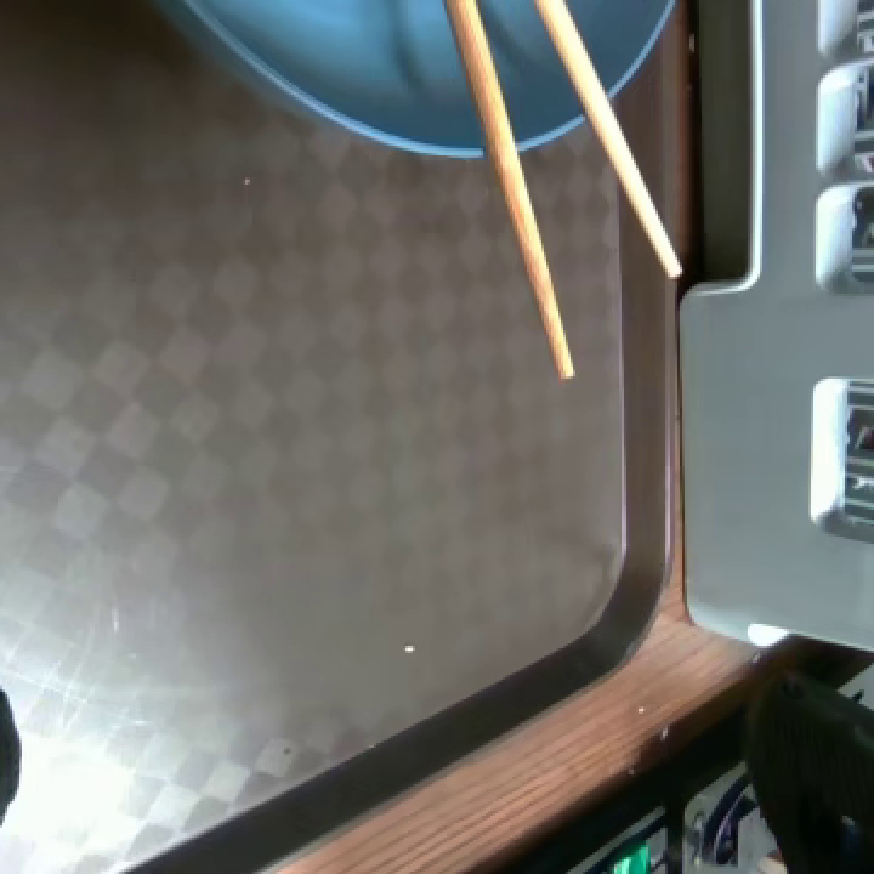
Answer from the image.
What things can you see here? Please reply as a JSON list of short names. ["tray", "round dish", "pair of chopsticks", "grey plastic object with rectangular openings", "wooden surface"]
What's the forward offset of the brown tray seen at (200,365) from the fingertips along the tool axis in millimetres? 133 mm
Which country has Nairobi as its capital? Kenya
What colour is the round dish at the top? Blue
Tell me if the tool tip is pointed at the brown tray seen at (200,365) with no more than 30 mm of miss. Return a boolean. false
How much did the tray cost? I can't tell from the photo.
